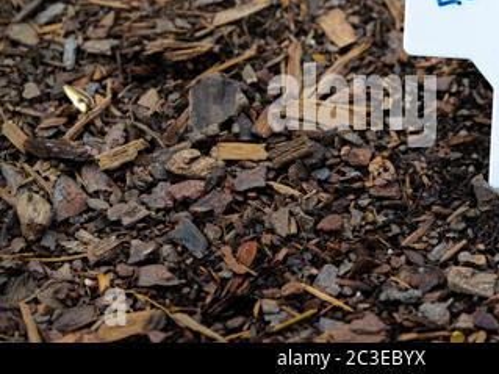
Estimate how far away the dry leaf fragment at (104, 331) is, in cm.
54.3
